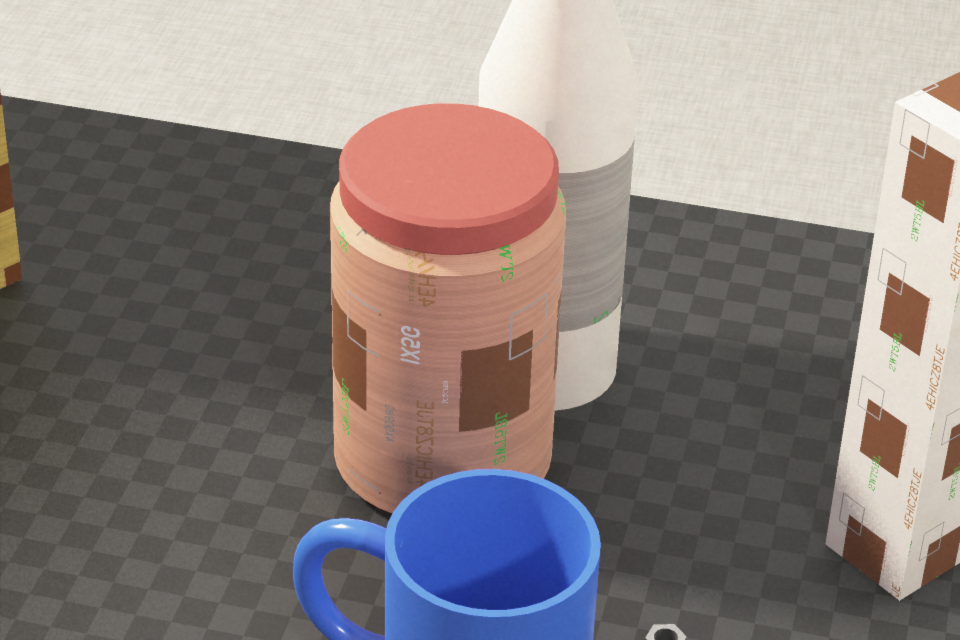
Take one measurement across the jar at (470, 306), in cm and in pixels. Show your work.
Actual size ≈ 8.3 cm
Edge pixels: (332, 309), (560, 305)
Size in pixels = √((560 − 332)² + (309 − 305)²) = 228 px
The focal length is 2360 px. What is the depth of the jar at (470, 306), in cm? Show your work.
Depth = focal length × actual size ÷ size in pixels = 2360 × 8.3 ÷ 228 = 85.9 cm
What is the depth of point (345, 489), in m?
0.906
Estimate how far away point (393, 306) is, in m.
0.827
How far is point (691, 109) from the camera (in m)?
2.787
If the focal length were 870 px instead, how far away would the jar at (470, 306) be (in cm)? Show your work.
Depth = focal length × actual size ÷ size in pixels = 870 × 8.3 ÷ 228 = 31.7 cm
